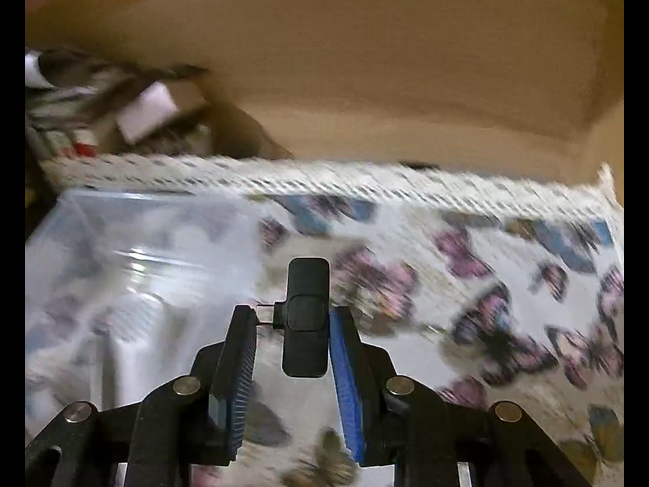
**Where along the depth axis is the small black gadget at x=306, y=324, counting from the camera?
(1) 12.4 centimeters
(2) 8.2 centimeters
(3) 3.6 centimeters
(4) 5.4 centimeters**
(1) 12.4 centimeters

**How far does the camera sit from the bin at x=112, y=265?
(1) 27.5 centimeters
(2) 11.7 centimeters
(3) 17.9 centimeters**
(1) 27.5 centimeters

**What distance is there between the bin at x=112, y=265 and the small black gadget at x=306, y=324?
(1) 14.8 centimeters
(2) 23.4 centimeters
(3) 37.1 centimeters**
(2) 23.4 centimeters

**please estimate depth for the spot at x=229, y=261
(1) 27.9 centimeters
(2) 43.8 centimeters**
(1) 27.9 centimeters

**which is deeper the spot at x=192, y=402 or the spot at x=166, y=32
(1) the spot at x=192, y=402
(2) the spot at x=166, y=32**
(2) the spot at x=166, y=32

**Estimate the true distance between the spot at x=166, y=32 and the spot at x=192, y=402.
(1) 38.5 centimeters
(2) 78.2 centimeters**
(1) 38.5 centimeters

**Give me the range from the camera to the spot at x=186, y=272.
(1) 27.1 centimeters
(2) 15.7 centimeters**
(1) 27.1 centimeters

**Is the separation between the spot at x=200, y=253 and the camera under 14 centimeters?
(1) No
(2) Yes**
(1) No

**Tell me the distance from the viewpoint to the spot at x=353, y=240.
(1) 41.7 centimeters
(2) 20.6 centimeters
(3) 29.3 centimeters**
(3) 29.3 centimeters

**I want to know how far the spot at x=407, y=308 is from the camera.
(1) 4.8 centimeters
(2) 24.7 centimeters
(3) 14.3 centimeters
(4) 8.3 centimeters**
(2) 24.7 centimeters

